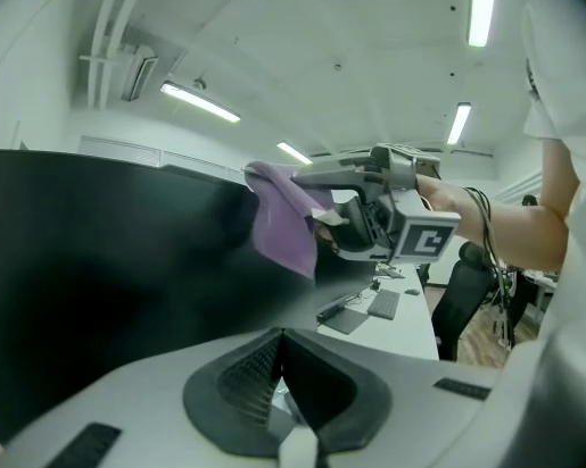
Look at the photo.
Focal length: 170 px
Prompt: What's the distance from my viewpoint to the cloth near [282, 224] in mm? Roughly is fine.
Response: 185

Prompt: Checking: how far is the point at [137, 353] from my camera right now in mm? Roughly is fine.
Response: 95

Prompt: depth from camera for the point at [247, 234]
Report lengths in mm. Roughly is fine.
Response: 240

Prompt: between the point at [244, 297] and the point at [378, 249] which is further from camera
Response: point at [244, 297]

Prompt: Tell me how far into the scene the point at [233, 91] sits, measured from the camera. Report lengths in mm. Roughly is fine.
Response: 2434

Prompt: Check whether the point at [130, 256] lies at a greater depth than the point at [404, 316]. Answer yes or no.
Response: no

